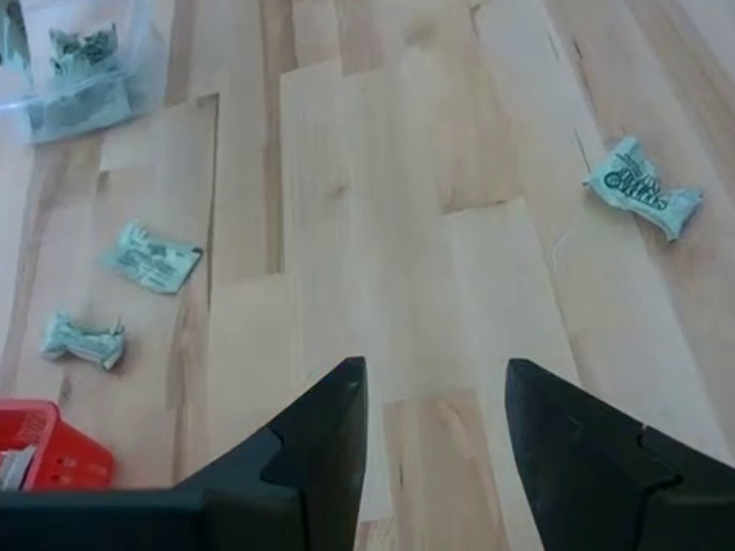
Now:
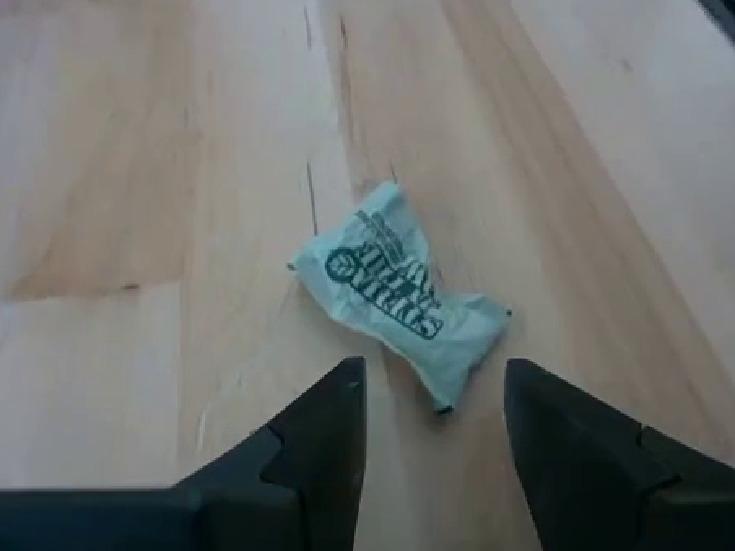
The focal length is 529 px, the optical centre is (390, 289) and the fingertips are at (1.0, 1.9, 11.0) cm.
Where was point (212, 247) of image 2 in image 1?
[535, 179]
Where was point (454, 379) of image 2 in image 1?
[676, 226]
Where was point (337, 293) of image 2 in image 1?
[611, 193]
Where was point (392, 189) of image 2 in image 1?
[632, 140]
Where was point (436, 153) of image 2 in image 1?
[648, 117]
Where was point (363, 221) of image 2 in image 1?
[619, 158]
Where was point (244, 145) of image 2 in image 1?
[536, 124]
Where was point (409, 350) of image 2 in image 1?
[652, 215]
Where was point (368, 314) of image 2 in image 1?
[627, 202]
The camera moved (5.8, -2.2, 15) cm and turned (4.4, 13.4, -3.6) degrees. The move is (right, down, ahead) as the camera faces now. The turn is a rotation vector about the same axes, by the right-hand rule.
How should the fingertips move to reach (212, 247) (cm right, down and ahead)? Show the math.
In image 1: (535, 179)
Lens distortion: small
Corrected for the turn = (535, 179) rotated by (-4.4, -13.4, 3.6) degrees = (412, 229)
Disparity in x = 412 - 212 = 200 px
Pixels from centre = 412 - 390 = 22 px
Depth = (focal length · move right - pixels from centre · move ahead) / disparity = (529 · 5.8 - 22 · 15) / 200 = (3068.2 - 330) / 200 = 2738.2 / 200 = 13.7 cm
Right of the camera = (x - centre x) · depth / focal length = (212 - 390) · 13.7 / 529 = -4.6 cm
Down from the camera = (y - centre y) · depth / focal length = (247 - 289) · 13.7 / 529 = -1.1 cm
Offset = (right, down, depth) - fingertips = (-4.6, -1.1, 13.7) - (1.0, 1.9, 11.0) = (-5.6, -3.0, 2.7) cm
If I closed now, would that point be between the fingertips? no
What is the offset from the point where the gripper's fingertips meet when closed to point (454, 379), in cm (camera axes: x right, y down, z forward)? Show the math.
In image 1: (676, 226)
Lens distortion: small
Corrected for the turn = (676, 226) rotated by (-4.4, -13.4, 3.6) degrees = (533, 284)
Disparity in y = 284 - 379 = -95 px
Pixels from centre = 284 - 289 = -5 px
Depth = (focal length · move down - pixels from centre · move ahead) / disparity = (529 · (-2.2) - (-5) · 15) / (-95) = (-1163.8 - (-75)) / (-95) = -1088.8 / (-95) = 11.5 cm
Right of the camera = (x - centre x) · depth / focal length = (454 - 390) · 11.5 / 529 = 1.4 cm
Down from the camera = (y - centre y) · depth / focal length = (379 - 289) · 11.5 / 529 = 2.0 cm
Offset = (right, down, depth) - fingertips = (1.4, 2.0, 11.5) - (1.0, 1.9, 11.0) = (0.4, 0.1, 0.5) cm
If I closed now, would that point be between the fingertips? yes
